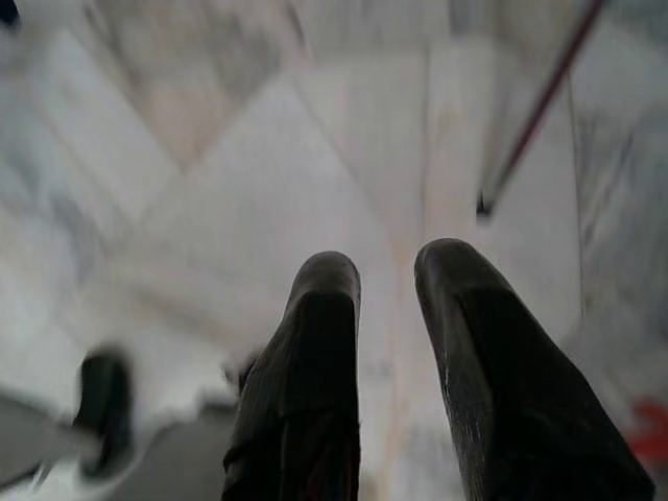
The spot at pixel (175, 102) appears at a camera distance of 26.6in.
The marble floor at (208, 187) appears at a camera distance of 26.4in.
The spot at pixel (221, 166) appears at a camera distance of 26.4in.
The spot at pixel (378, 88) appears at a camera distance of 26.9in.
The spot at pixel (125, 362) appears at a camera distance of 25.8in.
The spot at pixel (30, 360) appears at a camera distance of 25.8in.
